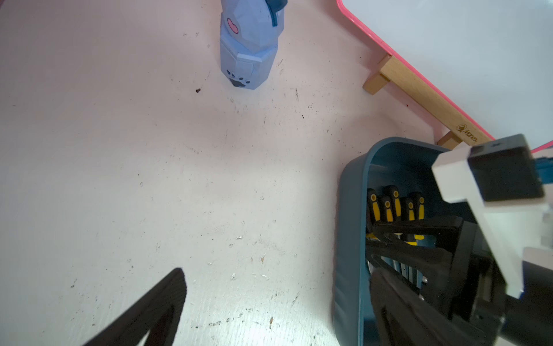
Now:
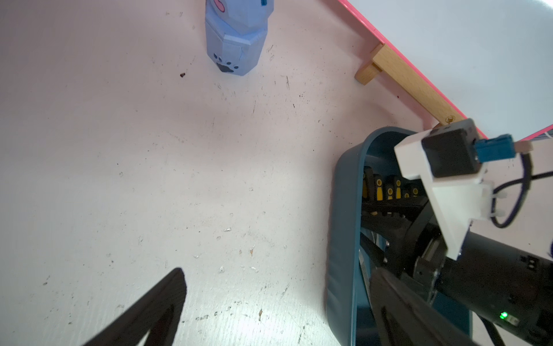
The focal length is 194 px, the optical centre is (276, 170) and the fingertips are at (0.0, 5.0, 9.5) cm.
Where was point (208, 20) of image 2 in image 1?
[222, 40]
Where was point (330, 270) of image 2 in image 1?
[337, 282]
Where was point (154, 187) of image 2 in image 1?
[171, 196]
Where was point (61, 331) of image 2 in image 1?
[85, 331]
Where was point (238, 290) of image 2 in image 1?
[249, 298]
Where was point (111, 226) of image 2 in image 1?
[131, 233]
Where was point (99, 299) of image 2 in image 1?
[120, 302]
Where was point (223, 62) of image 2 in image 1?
[236, 78]
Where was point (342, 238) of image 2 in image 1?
[348, 250]
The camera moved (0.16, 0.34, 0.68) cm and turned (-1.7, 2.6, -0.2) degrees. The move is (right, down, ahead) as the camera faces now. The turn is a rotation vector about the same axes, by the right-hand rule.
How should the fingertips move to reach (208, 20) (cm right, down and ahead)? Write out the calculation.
In image 1: (222, 40)
Lens distortion: small
Without the rotation = (222, 40) rotated by (1.7, -2.6, 0.2) degrees = (212, 29)
Disparity in y = 29 − 20 = 9 px, too small to triangulate
Depth ≈ 17.1 cm
Right of the camera ≈ -6.0 cm
Down from the camera ≈ -12.5 cm
From the fingertips = (right, down, depth) − fingertips = (-6.0, -12.5, 17.1) − (0.0, 5.0, 9.5) = (-6.0, -17.5, 7.6) cm
Would closing now pinch that exact spot? no
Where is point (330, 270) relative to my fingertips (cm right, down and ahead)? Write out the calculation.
In image 1: (337, 282)
Lens distortion: small
Without the rotation = (337, 282) rotated by (1.7, -2.6, 0.2) degrees = (326, 273)
Disparity in x = 326 − 330 = -4 px, too small to triangulate
Depth ≈ 22.1 cm
Right of the camera ≈ 6.1 cm
Down from the camera ≈ 10.7 cm
From the fingertips = (right, down, depth) − fingertips = (6.1, 10.7, 22.1) − (0.0, 5.0, 9.5) = (6.1, 5.7, 12.6) cm
Would closing now pinch that exact spot? no
